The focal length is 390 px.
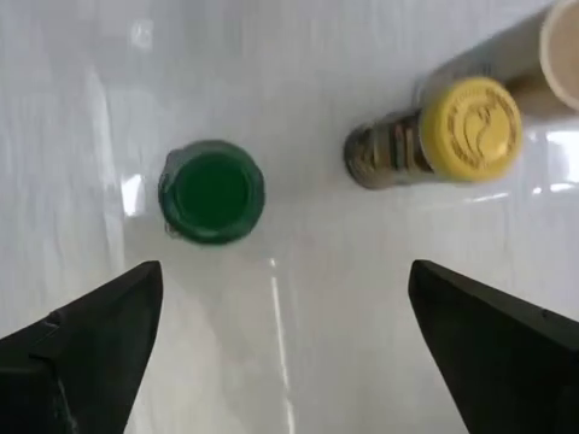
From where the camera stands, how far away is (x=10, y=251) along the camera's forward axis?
23.5 cm

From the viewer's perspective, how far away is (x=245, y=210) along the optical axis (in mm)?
165

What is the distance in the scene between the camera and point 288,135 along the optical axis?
0.907 ft

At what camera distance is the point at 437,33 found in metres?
0.300

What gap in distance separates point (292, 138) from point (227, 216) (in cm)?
13.1

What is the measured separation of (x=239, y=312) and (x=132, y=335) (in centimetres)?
19.5

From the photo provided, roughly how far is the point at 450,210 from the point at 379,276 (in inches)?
3.01

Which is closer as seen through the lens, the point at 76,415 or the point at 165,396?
the point at 76,415

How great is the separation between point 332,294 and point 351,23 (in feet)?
0.649

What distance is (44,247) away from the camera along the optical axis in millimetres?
239

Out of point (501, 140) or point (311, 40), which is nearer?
point (501, 140)

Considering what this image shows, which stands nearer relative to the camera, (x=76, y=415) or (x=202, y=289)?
(x=76, y=415)

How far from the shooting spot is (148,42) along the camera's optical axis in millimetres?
251

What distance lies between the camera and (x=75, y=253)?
9.62 inches

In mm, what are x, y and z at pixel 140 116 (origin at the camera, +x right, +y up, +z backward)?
(-100, 67, -252)

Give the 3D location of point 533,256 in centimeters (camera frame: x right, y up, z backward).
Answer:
(19.7, -3.2, -32.8)

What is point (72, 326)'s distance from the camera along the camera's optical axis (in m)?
0.065

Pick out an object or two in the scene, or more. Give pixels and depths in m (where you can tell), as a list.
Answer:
- yellow-lidded jar [465, 127]: 0.183 m
- green lid [211, 192]
